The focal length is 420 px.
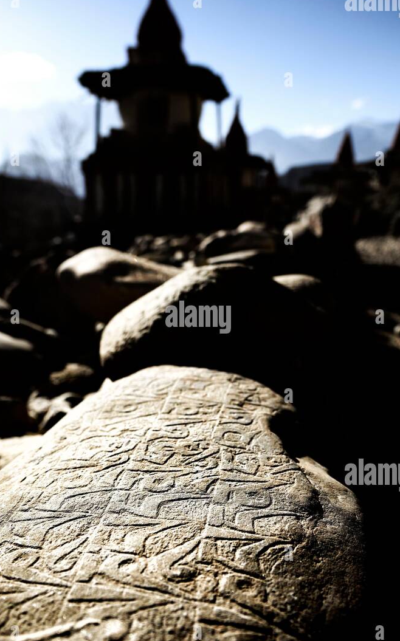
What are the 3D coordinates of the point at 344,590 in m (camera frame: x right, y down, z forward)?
(0.48, 0.90, 1.37)

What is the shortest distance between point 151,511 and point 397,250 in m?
11.2

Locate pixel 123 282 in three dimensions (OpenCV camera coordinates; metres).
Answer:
(-0.90, -0.44, 5.02)

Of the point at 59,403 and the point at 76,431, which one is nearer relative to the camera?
the point at 76,431

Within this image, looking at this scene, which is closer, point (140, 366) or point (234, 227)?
point (140, 366)

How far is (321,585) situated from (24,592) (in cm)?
99

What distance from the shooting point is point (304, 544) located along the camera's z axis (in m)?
1.51

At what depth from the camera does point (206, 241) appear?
735 centimetres

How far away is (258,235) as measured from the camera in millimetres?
6461

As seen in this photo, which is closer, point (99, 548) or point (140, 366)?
point (99, 548)

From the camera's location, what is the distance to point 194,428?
7.24 feet

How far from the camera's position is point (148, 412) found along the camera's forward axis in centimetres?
238

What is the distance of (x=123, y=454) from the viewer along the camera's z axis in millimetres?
2007

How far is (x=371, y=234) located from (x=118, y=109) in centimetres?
1015

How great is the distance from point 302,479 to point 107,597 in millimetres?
947

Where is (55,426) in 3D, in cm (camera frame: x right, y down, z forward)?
(-85, 62, 245)

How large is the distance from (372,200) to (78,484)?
14775mm

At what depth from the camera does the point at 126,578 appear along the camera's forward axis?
1.38m

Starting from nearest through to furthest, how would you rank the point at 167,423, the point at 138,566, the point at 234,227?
the point at 138,566 → the point at 167,423 → the point at 234,227

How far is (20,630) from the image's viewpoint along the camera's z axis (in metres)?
1.25

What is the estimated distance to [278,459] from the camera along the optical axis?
2.00 m

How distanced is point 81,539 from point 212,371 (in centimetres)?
154

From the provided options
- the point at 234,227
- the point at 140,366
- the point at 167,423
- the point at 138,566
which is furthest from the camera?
the point at 234,227
